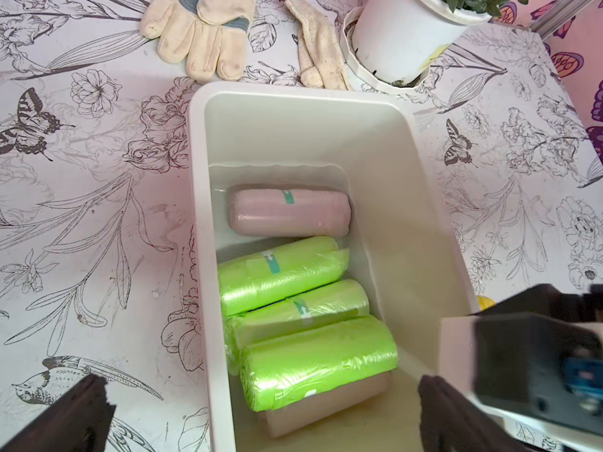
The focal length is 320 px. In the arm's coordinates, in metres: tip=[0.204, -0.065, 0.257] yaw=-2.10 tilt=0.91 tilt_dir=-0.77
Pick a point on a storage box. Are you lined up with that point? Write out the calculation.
Storage box: at (202, 138)
Going straight down, the gripper lands at: (216, 378)
Gap right in the picture ≈ -0.018 m
Gap up in the picture ≈ 0.150 m
Picture right, in the arm's axes = (cos(yaw), sin(yaw)) = (cos(-2.10), sin(-2.10)) = (-0.505, -0.863)
Picture up, in the arm's axes = (-sin(yaw), cos(yaw)) = (0.863, -0.505)
Move = gap right * picture right + gap up * picture up = -0.018 * (-0.505, -0.863) + 0.150 * (0.863, -0.505) = (0.139, -0.060) m
New position = tip + move = (0.204, -0.065) + (0.139, -0.060) = (0.343, -0.125) m
Length of the move = sqrt(0.139^2 + (-0.060)^2) = 0.151 m
Lined up (within 0.02 m)? 0.151 >= 0.02, so no
